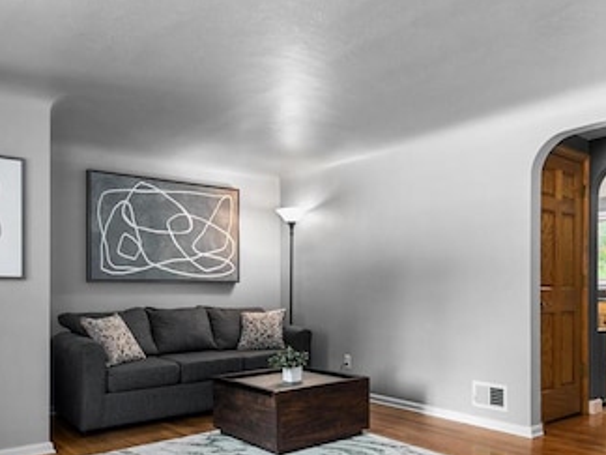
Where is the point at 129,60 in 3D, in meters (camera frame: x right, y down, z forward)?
(-0.95, -0.91, 3.37)

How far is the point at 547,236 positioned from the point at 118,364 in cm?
357

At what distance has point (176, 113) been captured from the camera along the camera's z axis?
14.3 feet

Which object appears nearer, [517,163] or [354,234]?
[517,163]

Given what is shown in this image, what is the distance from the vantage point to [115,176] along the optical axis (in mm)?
5575

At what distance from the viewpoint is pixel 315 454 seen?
11.9 feet

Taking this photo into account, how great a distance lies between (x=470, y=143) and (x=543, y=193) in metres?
0.71

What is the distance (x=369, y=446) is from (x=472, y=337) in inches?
51.7

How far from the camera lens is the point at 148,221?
18.9 feet

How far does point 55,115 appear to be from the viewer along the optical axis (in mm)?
4387

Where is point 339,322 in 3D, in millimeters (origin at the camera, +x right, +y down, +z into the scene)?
(371, 963, 5825)

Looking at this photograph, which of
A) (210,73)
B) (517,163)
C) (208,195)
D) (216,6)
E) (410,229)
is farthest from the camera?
(208,195)

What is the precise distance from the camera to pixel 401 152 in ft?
17.3

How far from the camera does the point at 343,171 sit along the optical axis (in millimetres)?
5909

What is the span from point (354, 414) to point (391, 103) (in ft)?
7.11

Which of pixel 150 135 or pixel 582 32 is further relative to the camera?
pixel 150 135

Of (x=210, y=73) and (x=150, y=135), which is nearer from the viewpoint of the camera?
(x=210, y=73)

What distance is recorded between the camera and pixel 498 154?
447 cm

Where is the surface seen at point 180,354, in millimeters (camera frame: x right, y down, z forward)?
(-1094, 1150, 5253)

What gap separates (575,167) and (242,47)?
3.30m

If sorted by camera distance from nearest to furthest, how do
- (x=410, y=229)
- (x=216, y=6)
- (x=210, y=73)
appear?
(x=216, y=6) → (x=210, y=73) → (x=410, y=229)

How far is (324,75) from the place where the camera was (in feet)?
11.7

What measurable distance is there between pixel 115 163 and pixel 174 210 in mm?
709
